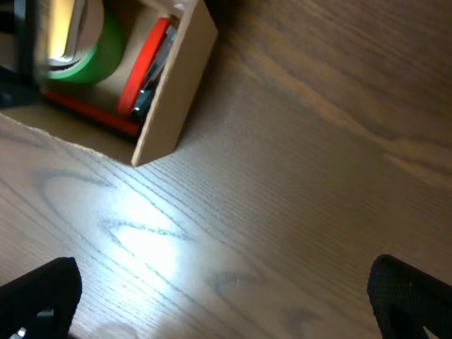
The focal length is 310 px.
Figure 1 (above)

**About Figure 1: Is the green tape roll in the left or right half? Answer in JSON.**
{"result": "left"}

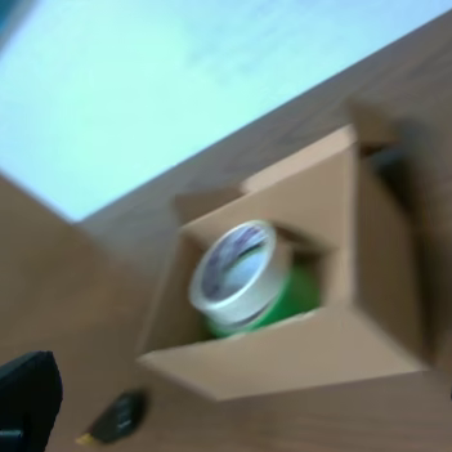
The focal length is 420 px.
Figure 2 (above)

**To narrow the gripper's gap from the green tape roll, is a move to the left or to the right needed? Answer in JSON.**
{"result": "right"}

